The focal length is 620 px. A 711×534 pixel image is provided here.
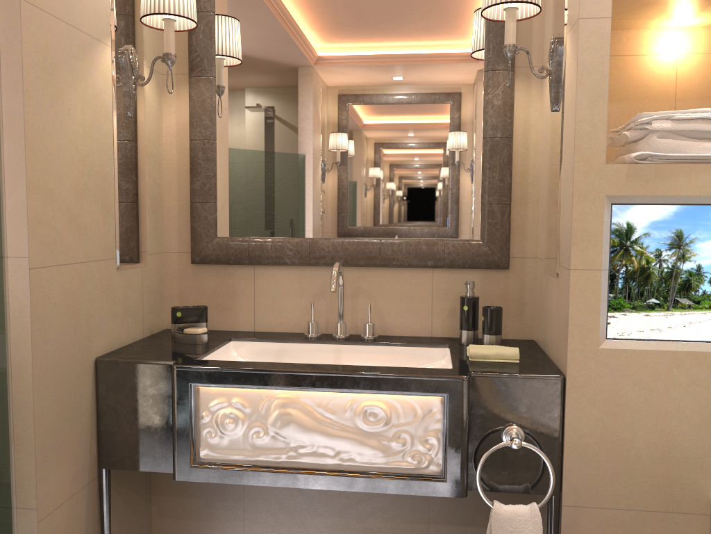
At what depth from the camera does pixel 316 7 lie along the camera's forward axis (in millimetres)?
2111

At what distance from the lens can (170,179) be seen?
88.1 inches

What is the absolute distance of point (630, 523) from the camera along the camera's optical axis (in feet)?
5.40

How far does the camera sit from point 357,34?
2.10 metres

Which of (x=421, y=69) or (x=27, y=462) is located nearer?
(x=27, y=462)

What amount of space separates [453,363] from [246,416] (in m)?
0.60

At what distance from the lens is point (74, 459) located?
1.71 metres

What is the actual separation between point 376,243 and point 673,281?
36.6 inches

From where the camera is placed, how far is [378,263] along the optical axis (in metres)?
2.14

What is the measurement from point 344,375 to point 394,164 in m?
0.81

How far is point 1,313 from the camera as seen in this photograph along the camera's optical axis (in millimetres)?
3580

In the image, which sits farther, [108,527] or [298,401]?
[108,527]

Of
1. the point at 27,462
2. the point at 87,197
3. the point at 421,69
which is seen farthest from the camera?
the point at 421,69

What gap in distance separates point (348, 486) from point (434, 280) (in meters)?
0.78

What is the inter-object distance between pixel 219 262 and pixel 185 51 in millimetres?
760

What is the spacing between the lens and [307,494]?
212 centimetres

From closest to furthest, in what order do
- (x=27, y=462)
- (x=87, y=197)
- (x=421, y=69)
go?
(x=27, y=462) → (x=87, y=197) → (x=421, y=69)

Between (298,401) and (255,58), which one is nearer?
(298,401)

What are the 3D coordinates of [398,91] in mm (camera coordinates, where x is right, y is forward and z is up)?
(146, 2100, 598)

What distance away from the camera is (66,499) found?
1670 millimetres

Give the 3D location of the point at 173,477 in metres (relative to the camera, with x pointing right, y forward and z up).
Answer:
(-0.51, 1.74, -0.59)

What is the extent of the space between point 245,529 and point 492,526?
954 mm

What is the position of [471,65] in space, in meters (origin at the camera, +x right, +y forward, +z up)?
(0.39, 2.06, 0.68)
